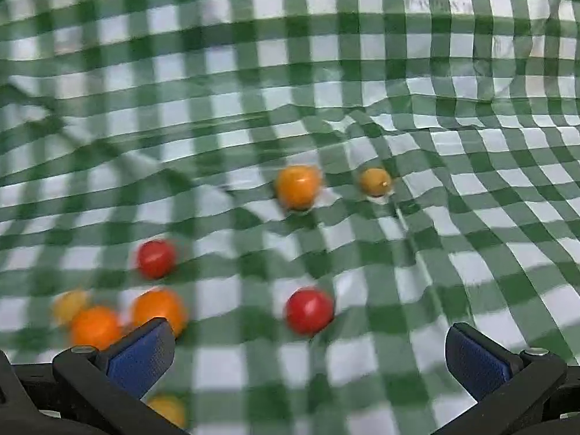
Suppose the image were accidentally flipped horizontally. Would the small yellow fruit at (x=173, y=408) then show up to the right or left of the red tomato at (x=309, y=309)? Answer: right
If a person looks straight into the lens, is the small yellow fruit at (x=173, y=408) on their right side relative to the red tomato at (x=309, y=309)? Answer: yes
